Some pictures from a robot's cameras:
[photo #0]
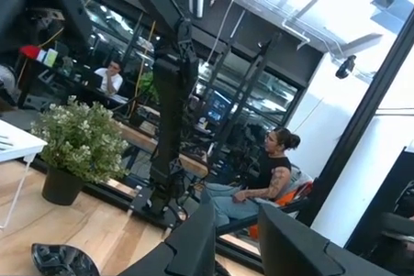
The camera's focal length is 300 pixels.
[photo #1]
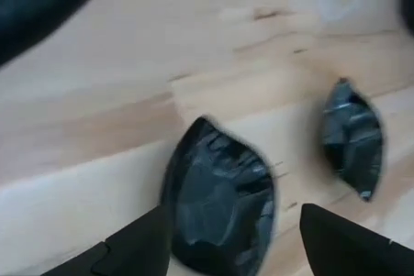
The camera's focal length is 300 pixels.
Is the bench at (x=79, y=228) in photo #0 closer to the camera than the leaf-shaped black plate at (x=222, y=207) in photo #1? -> no
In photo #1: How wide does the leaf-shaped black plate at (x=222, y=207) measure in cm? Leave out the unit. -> 7.8
